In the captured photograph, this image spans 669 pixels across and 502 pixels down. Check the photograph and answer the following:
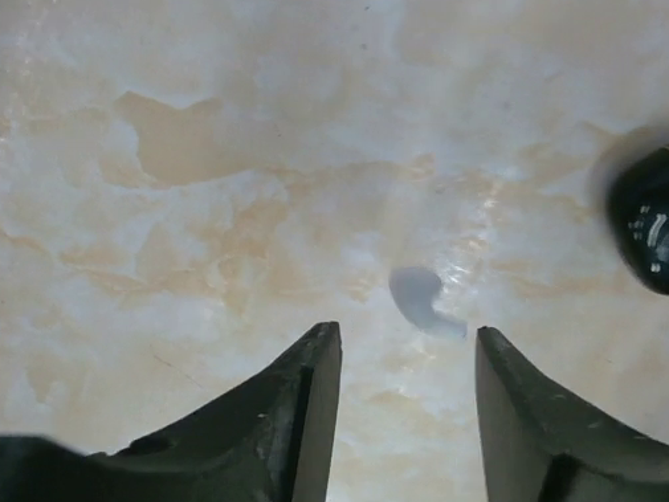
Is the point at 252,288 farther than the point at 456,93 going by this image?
Yes

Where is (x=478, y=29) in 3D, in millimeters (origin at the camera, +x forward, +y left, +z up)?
(182, -47, 71)

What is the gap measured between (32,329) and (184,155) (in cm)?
8.3

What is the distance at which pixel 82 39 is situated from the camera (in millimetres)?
180

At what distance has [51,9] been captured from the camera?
0.178 meters

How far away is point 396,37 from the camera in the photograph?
18.2cm

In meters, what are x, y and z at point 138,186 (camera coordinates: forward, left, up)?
(0.195, 0.063, 0.021)

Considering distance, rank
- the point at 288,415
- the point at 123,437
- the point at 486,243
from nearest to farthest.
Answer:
the point at 288,415 < the point at 486,243 < the point at 123,437

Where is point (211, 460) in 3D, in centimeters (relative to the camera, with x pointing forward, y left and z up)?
(6.6, 1.4, -2.4)

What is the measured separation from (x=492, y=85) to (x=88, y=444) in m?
0.199

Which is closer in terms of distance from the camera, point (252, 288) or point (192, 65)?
point (192, 65)

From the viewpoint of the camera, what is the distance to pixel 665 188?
0.181 metres

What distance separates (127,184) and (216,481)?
157 mm

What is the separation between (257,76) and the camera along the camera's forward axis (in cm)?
18.5

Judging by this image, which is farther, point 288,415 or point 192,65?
point 192,65

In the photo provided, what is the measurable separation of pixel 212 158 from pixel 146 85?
2.9 centimetres

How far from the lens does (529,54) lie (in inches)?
7.27

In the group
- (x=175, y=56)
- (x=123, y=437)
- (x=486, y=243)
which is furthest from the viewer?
(x=123, y=437)

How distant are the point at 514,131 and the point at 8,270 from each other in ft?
0.581

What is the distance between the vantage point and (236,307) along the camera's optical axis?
0.211 metres

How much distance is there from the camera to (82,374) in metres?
0.217

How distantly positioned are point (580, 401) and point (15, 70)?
18.2 centimetres

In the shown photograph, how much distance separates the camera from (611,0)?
0.589ft
